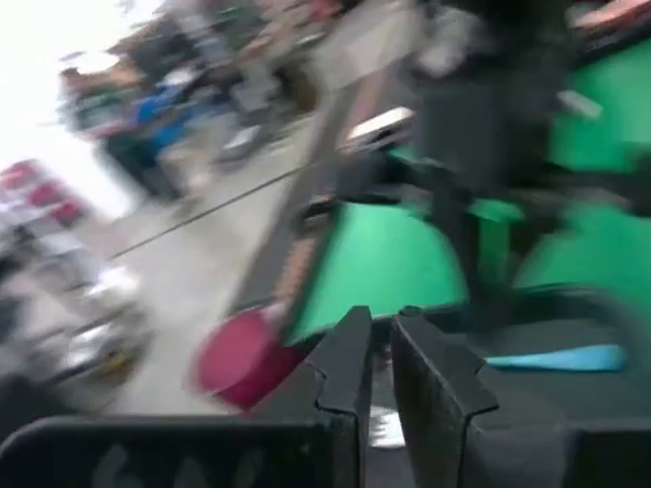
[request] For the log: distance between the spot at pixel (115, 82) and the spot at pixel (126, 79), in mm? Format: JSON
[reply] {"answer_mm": 98}
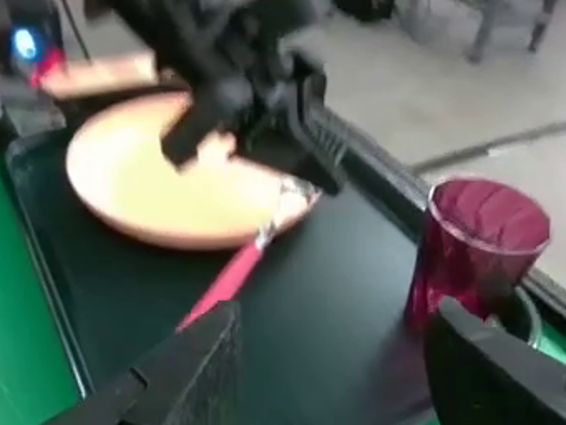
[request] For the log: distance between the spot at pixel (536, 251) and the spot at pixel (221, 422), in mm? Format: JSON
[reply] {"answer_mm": 320}
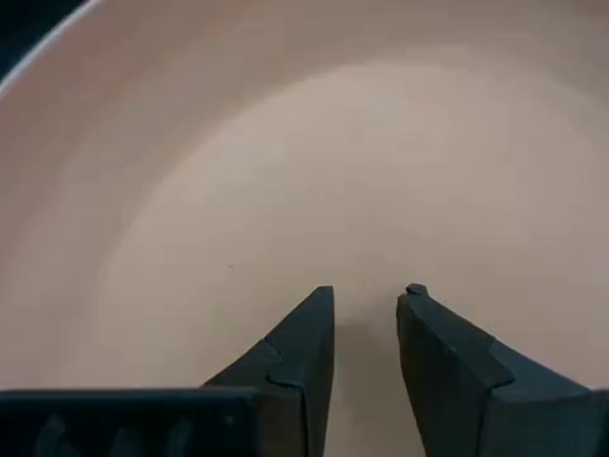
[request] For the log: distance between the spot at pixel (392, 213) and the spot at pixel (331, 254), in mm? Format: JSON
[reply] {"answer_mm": 21}
